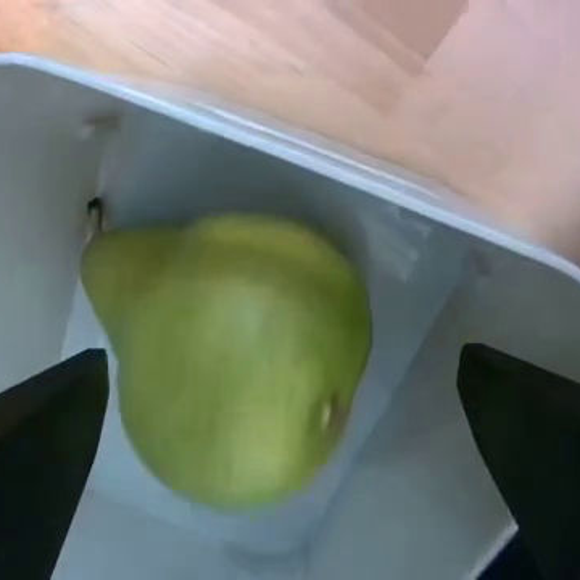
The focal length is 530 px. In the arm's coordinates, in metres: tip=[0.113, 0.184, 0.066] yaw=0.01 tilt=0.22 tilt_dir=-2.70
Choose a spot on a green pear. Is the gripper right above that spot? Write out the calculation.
Green pear: pixel (226, 363)
Where the gripper would land: (308, 323)
Error right in the picture ≈ -0.019 m
Error up in the picture ≈ -0.008 m
Picture right, in the arm's axes = (cos(yaw), sin(yaw)) = (cos(0.01), sin(0.01)) = (1.000, 0.010)
Picture up, in the arm's axes = (-sin(yaw), cos(yaw)) = (-0.010, 1.000)
Move = error right * picture right + error up * picture up = -0.019 * (1.000, 0.010) + (-0.008) * (-0.010, 1.000) = (-0.019, -0.008) m
Goal = tip + move = (0.113, 0.184) + (-0.019, -0.008) = (0.094, 0.176) m
Length of the move = sqrt((-0.019)^2 + (-0.008)^2) = 0.021 m
Lined up (within 0.02 m)? 0.021 >= 0.02, so no
